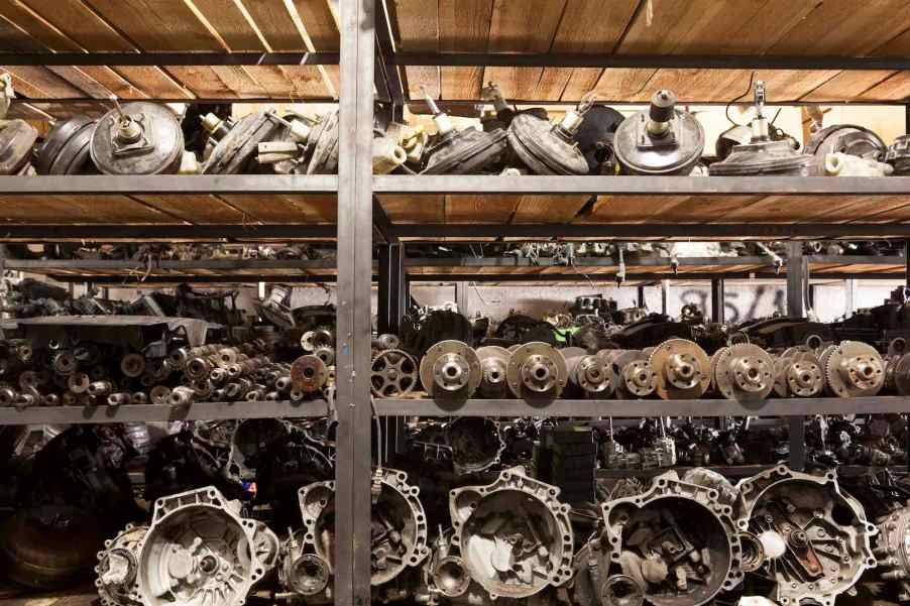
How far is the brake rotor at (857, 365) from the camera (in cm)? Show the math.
Edges: (822, 364), (886, 364)
True size ≈ 25.5 cm
Apparent size = 886 - 822 = 64 px
Focal length ≈ 640 px
Distance from the camera = focal length × true size / apparent size = 640 × 25.5 / 64 = 255.0 cm
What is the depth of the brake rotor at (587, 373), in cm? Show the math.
Edges: (568, 373), (614, 373)
True size ≈ 18.4 cm
Apparent size = 614 - 568 = 46 px
Distance from the camera = focal length × true size / apparent size = 640 × 18.4 / 46 = 256.0 cm
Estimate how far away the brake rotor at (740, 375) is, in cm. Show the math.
Edges: (712, 372), (776, 372)
True size ≈ 25.0 cm
Apparent size = 776 - 712 = 64 px
Distance from the camera = focal length × true size / apparent size = 640 × 25.0 / 64 = 250.0 cm
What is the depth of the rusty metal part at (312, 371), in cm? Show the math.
Edges: (289, 374), (329, 374)
True size ≈ 14.8 cm
Apparent size = 329 - 289 = 40 px
Distance from the camera = focal length × true size / apparent size = 640 × 14.8 / 40 = 236.8 cm
